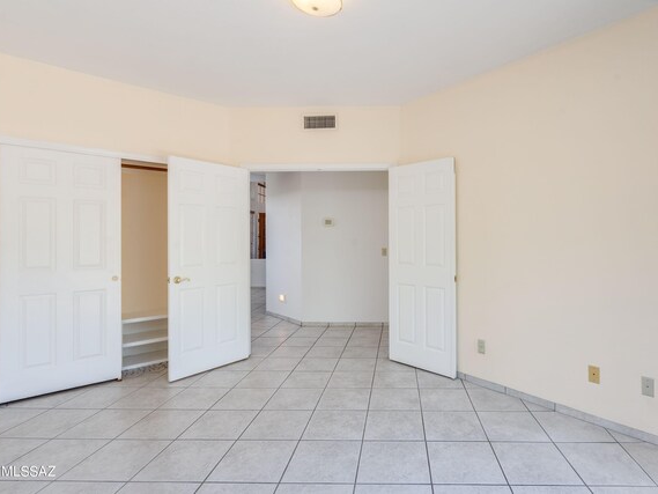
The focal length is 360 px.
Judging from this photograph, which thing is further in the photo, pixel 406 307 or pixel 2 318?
pixel 406 307

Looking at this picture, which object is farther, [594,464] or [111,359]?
[111,359]

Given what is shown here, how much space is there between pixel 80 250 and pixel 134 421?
1.56 metres

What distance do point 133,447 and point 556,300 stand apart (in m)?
3.11

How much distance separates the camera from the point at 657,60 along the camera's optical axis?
2256 millimetres

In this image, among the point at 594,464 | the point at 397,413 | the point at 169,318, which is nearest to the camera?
the point at 594,464

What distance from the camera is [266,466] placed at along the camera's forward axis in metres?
2.03

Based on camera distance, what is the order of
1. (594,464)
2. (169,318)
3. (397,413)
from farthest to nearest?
(169,318), (397,413), (594,464)

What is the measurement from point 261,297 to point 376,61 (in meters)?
5.97

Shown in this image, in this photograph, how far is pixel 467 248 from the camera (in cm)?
332

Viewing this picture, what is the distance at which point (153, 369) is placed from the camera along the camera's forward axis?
360 centimetres

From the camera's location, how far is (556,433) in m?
2.39

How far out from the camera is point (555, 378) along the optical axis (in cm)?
274

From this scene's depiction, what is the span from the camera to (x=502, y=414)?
2652mm

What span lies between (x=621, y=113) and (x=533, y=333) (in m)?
1.68

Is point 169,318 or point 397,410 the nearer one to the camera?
point 397,410

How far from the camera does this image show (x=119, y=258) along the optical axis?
10.9ft

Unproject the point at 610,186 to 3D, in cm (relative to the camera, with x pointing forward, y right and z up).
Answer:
(246, 192, 41)

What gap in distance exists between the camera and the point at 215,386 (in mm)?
3178

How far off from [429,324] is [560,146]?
6.19 feet

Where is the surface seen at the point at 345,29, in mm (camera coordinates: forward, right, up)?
(2480, 112, 1510)

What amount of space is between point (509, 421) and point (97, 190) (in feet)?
12.6

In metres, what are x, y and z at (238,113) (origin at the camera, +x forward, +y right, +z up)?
(3.95, -1.00, 1.48)
